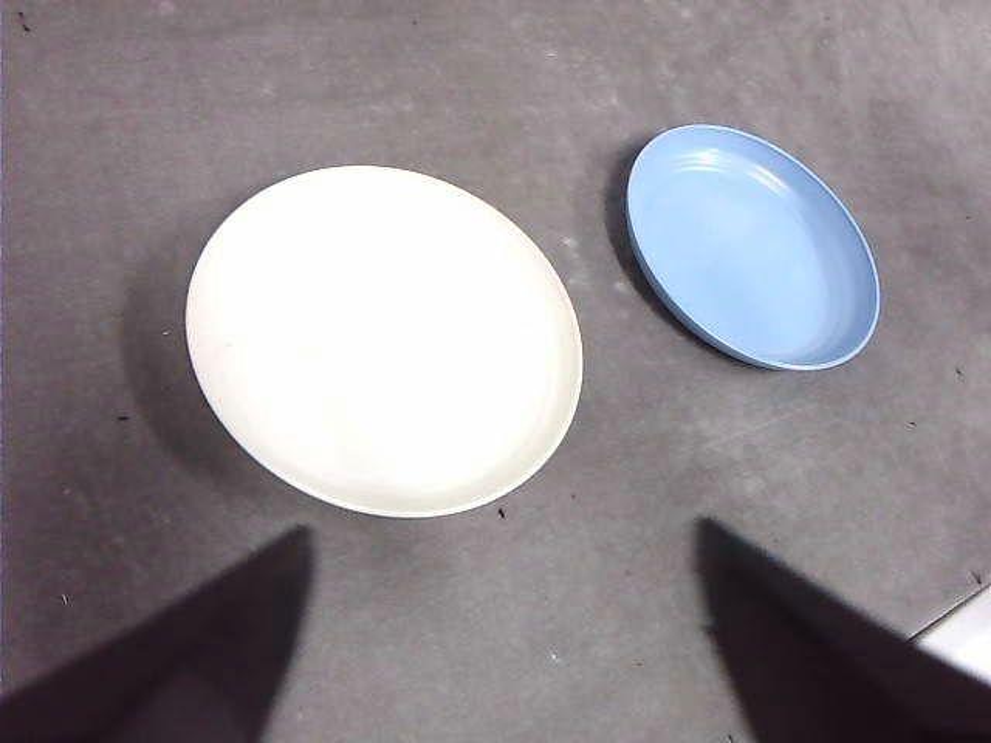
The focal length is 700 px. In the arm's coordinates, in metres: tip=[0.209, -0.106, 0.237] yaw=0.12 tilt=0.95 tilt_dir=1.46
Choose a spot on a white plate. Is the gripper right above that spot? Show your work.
White plate: pixel (386, 342)
Where the gripper would land: (361, 701)
Offset right in the picture ≈ -0.006 m (measured in the arm's xy plane; from this camera angle, the point appears right of the landing spot)
Offset up in the picture ≈ 0.175 m
Picture right, in the arm's axes = (cos(yaw), sin(yaw)) = (cos(0.12), sin(0.12)) = (0.993, 0.120)
Picture up, in the arm's axes = (-sin(yaw), cos(yaw)) = (-0.120, 0.993)
Move = offset right × picture right + offset up × picture up = -0.006 × (0.993, 0.120) + 0.175 × (-0.120, 0.993) = (-0.027, 0.173) m
New position = tip + move = (0.209, -0.106) + (-0.027, 0.173) = (0.182, 0.067) m
Distance to move = √((-0.027)² + 0.173²) = 0.175 m
Lined up (within 0.02 m)? 0.175 ≥ 0.02, so no
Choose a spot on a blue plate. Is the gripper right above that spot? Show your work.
Blue plate: pixel (751, 246)
Where the gripper would land: (361, 701)
Offset right in the picture ≈ 0.246 m
Offset up in the picture ≈ 0.304 m
Picture right, in the arm's axes = (cos(yaw), sin(yaw)) = (cos(0.12), sin(0.12)) = (0.993, 0.120)
Picture up, in the arm's axes = (-sin(yaw), cos(yaw)) = (-0.120, 0.993)
Move = offset right × picture right + offset up × picture up = 0.246 × (0.993, 0.120) + 0.304 × (-0.120, 0.993) = (0.208, 0.331) m
New position = tip + move = (0.209, -0.106) + (0.208, 0.331) = (0.417, 0.225) m
Distance to move = √(0.208² + 0.331²) = 0.391 m
Lined up (within 0.02 m)? 0.391 ≥ 0.02, so no
